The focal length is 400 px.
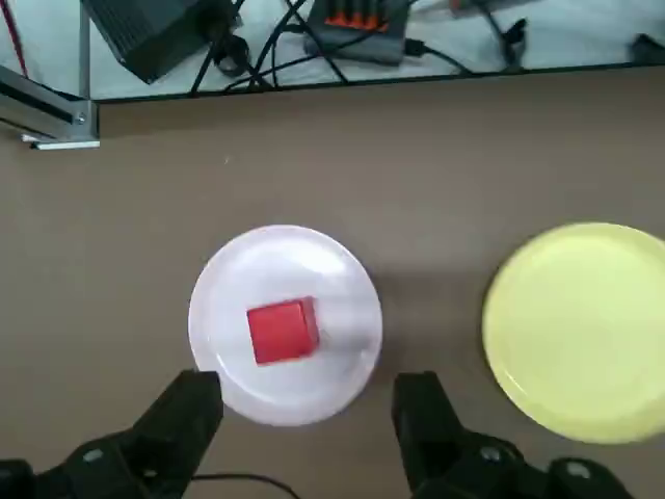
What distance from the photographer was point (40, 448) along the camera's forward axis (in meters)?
0.419

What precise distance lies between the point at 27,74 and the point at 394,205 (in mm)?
411

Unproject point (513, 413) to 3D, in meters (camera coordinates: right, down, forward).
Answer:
(0.163, 0.146, 0.365)

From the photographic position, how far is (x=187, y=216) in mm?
402

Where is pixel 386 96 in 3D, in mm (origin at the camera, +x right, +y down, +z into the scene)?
(48, -150, 382)

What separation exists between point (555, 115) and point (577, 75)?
0.135 ft

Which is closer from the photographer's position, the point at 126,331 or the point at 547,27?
the point at 547,27

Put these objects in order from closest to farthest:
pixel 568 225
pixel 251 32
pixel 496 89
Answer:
pixel 568 225 < pixel 496 89 < pixel 251 32

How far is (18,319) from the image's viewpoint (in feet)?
1.388

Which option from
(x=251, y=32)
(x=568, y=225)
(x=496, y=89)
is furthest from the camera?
(x=251, y=32)

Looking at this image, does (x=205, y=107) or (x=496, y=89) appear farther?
(x=205, y=107)

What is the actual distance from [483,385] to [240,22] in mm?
421

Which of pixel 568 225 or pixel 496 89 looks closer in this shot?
pixel 568 225

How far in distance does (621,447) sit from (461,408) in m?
0.141

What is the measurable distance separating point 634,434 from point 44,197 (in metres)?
0.605

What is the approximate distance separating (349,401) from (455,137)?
0.859 feet

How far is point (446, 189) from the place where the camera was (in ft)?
1.230

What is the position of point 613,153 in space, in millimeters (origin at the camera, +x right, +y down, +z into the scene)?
(250, -90, 358)

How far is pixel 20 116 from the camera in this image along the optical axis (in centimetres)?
35.1

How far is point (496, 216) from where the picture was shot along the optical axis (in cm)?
36.9

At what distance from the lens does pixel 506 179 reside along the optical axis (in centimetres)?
36.9

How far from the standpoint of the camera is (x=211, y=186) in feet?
1.312

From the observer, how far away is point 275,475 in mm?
389
